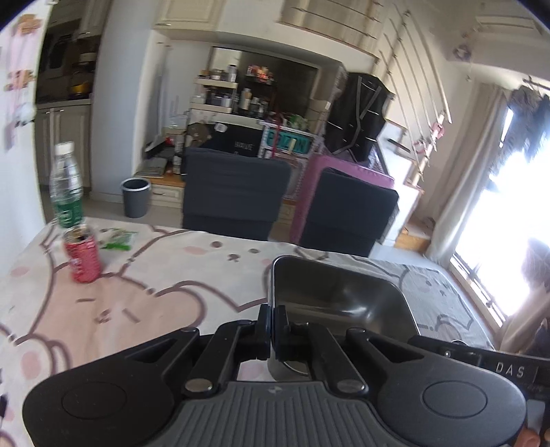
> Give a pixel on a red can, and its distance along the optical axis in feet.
(83,256), 1.1 feet
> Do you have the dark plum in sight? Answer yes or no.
No.
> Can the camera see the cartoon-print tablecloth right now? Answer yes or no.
Yes.
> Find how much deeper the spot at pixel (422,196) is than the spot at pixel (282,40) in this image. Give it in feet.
4.6 feet.
